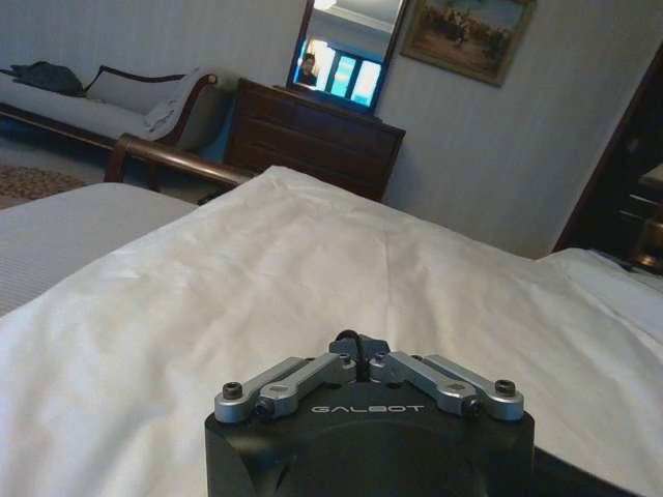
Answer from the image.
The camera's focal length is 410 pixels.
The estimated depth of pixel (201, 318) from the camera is 45 centimetres.
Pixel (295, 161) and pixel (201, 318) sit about 249 centimetres from each other.
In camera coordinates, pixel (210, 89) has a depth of 255 centimetres.
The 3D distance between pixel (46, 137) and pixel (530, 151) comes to 375 centimetres.
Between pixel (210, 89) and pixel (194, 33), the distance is 86 centimetres.
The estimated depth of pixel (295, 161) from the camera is 284 centimetres.
